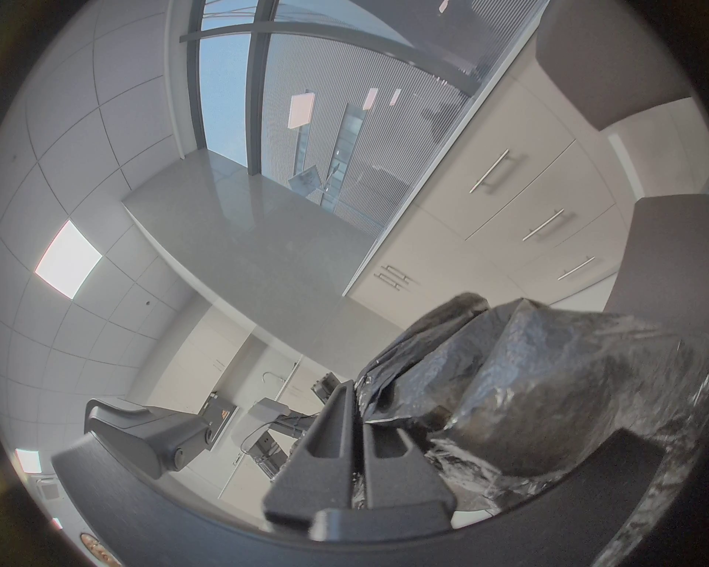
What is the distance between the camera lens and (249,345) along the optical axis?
231.1 centimetres

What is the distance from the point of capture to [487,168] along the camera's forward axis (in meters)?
0.370

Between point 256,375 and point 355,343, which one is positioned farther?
point 256,375

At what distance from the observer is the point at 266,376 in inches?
88.81

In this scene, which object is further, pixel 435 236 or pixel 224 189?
pixel 224 189

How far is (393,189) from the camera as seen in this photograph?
1.085 m

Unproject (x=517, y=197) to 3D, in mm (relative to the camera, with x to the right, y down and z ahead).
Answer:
(428, -224, 376)

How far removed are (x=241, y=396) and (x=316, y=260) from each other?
2.199 metres

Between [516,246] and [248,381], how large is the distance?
9.552ft

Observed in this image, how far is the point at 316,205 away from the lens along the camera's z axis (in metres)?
1.455

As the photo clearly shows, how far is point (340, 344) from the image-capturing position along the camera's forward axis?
3.481 ft

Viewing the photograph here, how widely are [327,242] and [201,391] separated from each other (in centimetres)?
239.2

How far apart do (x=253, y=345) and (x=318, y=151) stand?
2.438 metres

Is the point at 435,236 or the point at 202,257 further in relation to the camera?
the point at 202,257

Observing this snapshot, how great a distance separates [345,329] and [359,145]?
1.086m

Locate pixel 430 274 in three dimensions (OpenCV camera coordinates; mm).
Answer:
(317, -35, 754)

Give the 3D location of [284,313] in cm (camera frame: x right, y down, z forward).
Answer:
(-39.2, 17.0, 104.4)

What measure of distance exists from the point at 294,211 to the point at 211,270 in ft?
2.382

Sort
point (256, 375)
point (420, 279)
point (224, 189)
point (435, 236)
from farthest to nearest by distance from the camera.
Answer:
point (256, 375) → point (224, 189) → point (420, 279) → point (435, 236)

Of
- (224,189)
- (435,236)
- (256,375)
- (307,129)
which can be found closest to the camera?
(435,236)

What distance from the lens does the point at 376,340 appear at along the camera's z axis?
1129 mm

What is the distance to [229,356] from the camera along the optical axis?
2066 millimetres

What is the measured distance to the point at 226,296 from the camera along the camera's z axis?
0.976m
